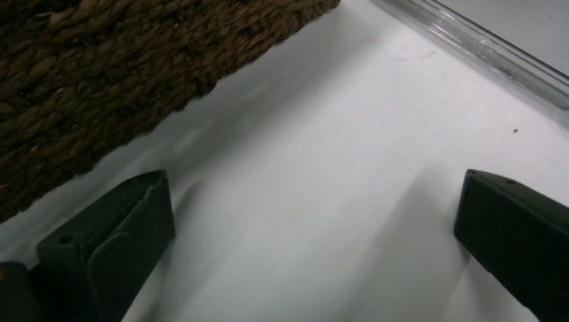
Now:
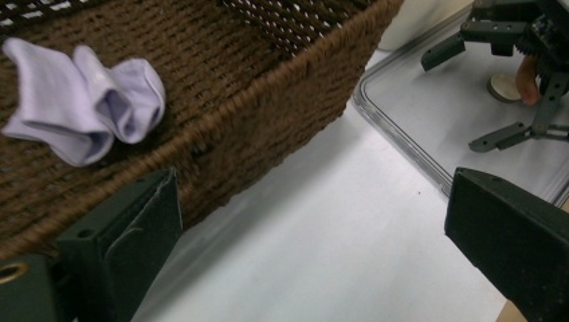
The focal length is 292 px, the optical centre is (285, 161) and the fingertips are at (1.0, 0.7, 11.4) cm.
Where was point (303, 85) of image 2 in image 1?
out of view
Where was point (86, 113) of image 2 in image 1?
out of view
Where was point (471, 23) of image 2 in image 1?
out of view
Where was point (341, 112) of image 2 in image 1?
[338, 1]
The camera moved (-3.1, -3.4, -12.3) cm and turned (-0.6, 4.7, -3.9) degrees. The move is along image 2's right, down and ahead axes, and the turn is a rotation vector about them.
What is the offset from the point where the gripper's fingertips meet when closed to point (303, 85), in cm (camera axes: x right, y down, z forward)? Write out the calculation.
In image 1: out of view, so can't triangulate
Depth by eye ≈ 15.1 cm
Right of the camera = (x − centre x) × depth ÷ focal length = (303 − 285) × 15.1 ÷ 292 = 0.9 cm
Down from the camera = (y − centre y) × depth ÷ focal length = (85 − 161) × 15.1 ÷ 292 = -3.9 cm
Offset = (right, down, depth) − fingertips = (0.9, -3.9, 15.1) − (1.0, 0.7, 11.4) = (-0.1, -4.6, 3.7) cm
Would the fingertips close on that exact spot? no
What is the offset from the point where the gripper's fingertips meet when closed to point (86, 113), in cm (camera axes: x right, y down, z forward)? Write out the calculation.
In image 1: out of view, so can't triangulate
Depth by eye ≈ 19.3 cm
Right of the camera = (x − centre x) × depth ÷ focal length = (86 − 285) × 19.3 ÷ 292 = -13.2 cm
Down from the camera = (y − centre y) × depth ÷ focal length = (113 − 161) × 19.3 ÷ 292 = -3.2 cm
Offset = (right, down, depth) − fingertips = (-13.2, -3.2, 19.3) − (1.0, 0.7, 11.4) = (-14.2, -3.9, 7.9) cm
Would the fingertips close on that exact spot? no
